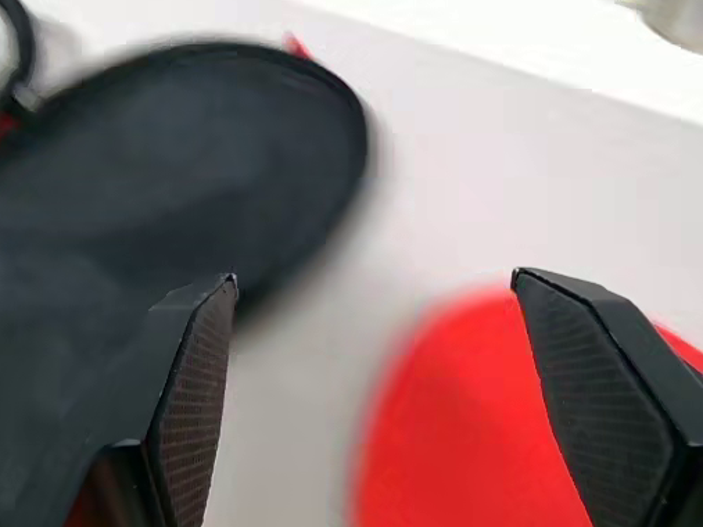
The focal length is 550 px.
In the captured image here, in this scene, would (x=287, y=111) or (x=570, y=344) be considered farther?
(x=287, y=111)

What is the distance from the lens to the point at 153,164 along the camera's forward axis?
0.919 ft

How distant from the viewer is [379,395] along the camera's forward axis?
0.207 meters

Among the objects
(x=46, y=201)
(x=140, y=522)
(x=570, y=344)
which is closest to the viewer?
(x=140, y=522)

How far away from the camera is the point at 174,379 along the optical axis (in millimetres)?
68

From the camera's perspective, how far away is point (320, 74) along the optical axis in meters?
0.333

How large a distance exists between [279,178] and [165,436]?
0.228 meters

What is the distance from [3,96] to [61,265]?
4.73 inches

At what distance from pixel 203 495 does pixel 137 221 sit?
20.2 cm

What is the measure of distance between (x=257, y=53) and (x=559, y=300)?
0.302m

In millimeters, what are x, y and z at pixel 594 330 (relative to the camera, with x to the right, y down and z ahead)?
(34, 9, 78)

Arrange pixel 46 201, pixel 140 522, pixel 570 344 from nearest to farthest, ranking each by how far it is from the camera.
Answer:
1. pixel 140 522
2. pixel 570 344
3. pixel 46 201

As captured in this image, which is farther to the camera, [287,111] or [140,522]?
[287,111]

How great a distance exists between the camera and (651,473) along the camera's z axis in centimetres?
6.7

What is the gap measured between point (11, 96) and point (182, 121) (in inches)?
3.63

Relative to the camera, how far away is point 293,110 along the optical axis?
0.314 metres

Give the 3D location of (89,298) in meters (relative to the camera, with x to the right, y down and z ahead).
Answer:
(-0.110, 0.015, 0.224)

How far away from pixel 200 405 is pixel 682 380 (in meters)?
0.062

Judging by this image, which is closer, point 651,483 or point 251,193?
point 651,483

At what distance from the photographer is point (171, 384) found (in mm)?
67

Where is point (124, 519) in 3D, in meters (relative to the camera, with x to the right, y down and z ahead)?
(-0.025, 0.029, 0.060)

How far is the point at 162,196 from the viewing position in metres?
0.267

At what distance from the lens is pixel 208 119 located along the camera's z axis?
305mm
